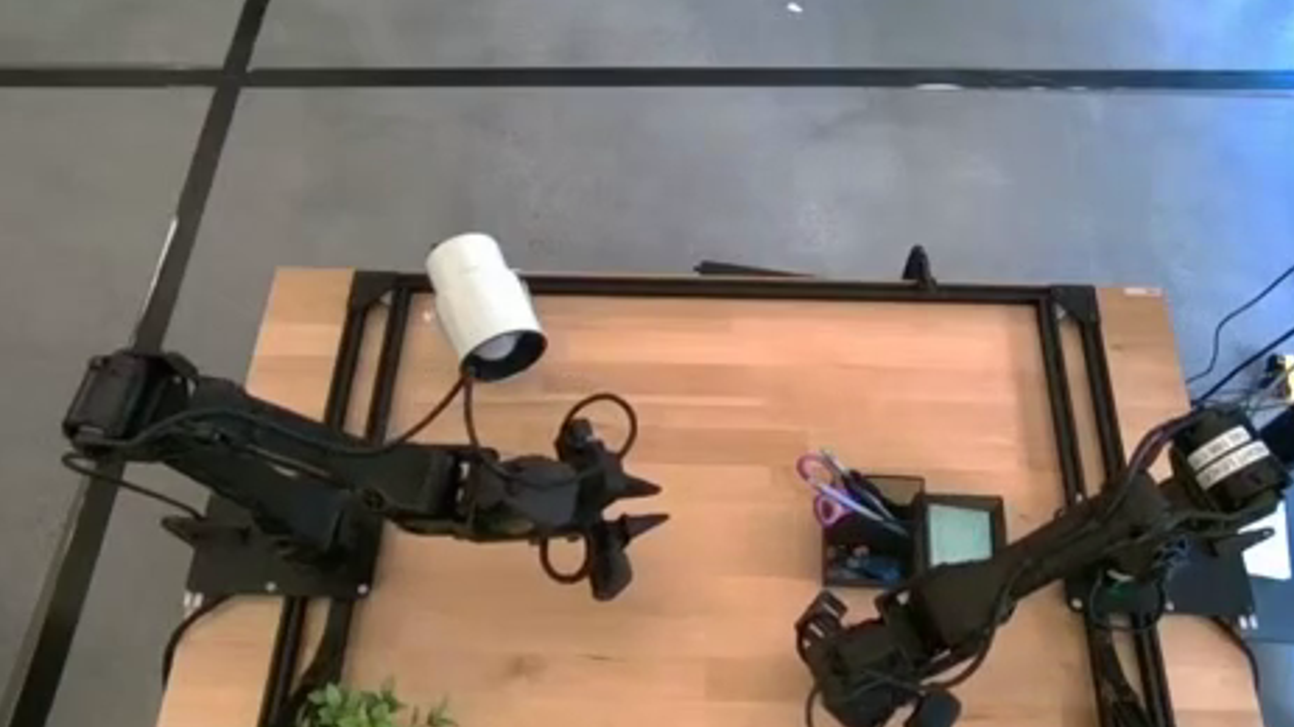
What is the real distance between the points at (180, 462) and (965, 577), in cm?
68.1
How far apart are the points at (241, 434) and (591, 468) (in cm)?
28.9
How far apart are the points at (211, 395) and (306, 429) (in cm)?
7.4
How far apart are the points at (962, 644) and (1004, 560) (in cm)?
8.6
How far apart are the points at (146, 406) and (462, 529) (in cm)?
26.5
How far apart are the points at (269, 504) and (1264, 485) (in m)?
0.860
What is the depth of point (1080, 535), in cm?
69.4
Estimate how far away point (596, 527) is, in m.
0.876
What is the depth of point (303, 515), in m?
0.898
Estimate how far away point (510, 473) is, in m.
0.747
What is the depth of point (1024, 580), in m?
0.726
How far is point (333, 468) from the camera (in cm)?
73.8
